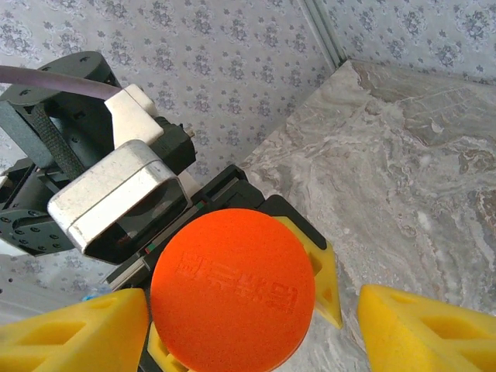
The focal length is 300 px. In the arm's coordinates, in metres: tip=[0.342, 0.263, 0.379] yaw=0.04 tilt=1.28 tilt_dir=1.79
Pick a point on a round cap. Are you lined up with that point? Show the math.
Round cap: at (233, 283)
Going straight down, the gripper lands at: (252, 300)
Offset right in the image ≈ -0.001 m
Offset up in the image ≈ 0.002 m
Image right, in the arm's axes = (cos(yaw), sin(yaw)) = (cos(0.04), sin(0.04)) = (0.999, 0.040)
Image up, in the arm's axes = (-sin(yaw), cos(yaw)) = (-0.040, 0.999)
Move = offset right · image right + offset up · image up = -0.001 · (0.999, 0.040) + 0.002 · (-0.040, 0.999) = (-0.001, 0.002) m
Target = tip + move = (0.342, 0.263) + (-0.001, 0.002) = (0.341, 0.265) m
Length of the move = √((-0.001)² + 0.002²) = 0.002 m
Lined up (within 0.02 m)? 0.002 < 0.02, so yes
